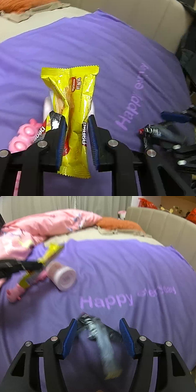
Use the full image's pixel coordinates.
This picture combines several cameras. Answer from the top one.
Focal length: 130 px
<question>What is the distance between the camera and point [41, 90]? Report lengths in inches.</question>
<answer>Close to 8.1 in.</answer>
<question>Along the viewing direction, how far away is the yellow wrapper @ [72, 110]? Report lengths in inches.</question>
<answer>Looks like 4.7 in.</answer>
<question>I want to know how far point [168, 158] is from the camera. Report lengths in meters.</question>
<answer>It's about 0.194 m away.</answer>
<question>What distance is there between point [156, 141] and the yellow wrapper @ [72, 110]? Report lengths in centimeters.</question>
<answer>Just about 16.0 cm.</answer>
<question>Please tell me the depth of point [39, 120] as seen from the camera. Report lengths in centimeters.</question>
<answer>Estimated at 17.2 cm.</answer>
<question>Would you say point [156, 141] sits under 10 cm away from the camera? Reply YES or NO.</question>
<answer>NO</answer>
